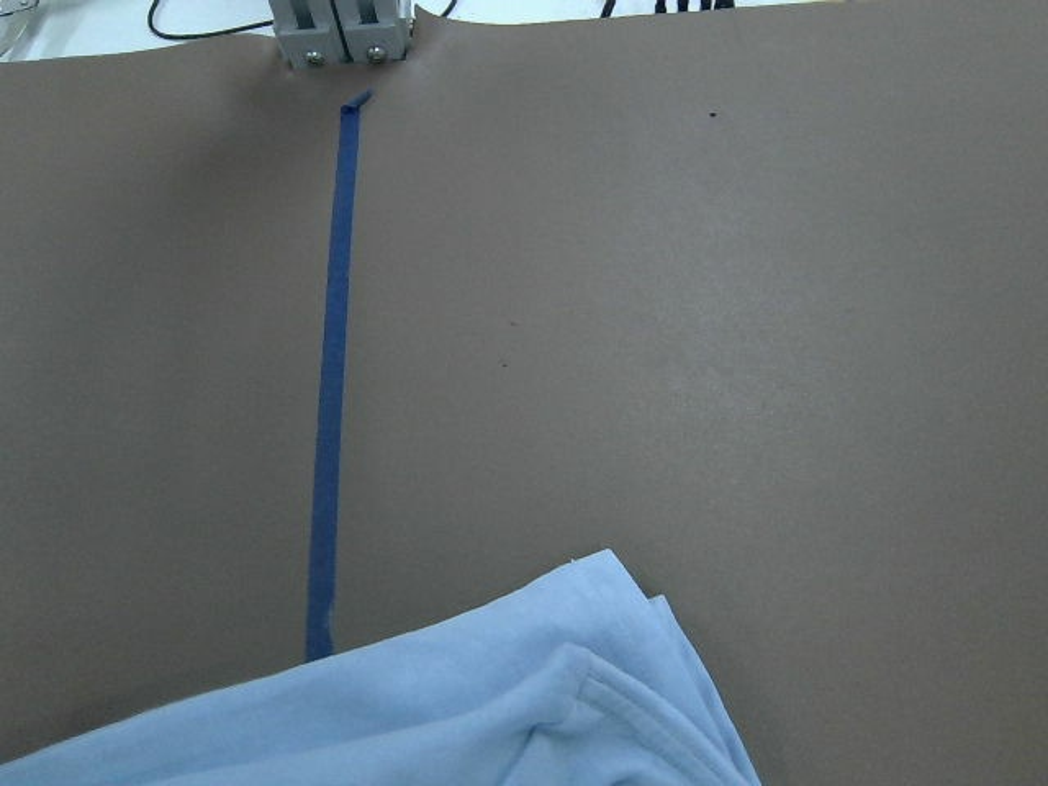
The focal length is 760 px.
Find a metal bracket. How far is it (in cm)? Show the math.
Location: (318, 31)
Endpoints: (275, 33), (410, 33)
Size in the image = 410 - 275 = 135 px
Physical size ≈ 6.8 cm
Depth = focal length * physical size / size in the image = 760 * 6.8 / 135 = 38.3 cm
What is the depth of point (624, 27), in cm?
41.7
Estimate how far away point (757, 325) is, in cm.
32.9
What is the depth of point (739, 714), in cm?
26.1
